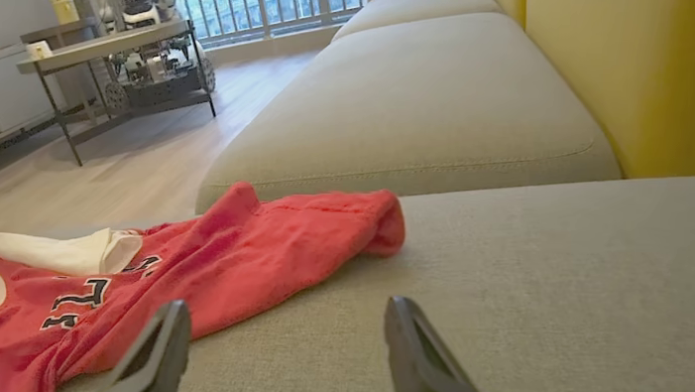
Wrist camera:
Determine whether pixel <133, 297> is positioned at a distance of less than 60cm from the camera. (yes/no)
Yes
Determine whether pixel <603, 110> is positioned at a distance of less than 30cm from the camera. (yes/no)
No
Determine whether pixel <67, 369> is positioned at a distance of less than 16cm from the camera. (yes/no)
No
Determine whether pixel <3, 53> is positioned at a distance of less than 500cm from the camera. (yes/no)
Yes
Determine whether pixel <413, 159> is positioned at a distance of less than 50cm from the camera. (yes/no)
No
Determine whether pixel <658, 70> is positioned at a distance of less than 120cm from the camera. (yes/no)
Yes
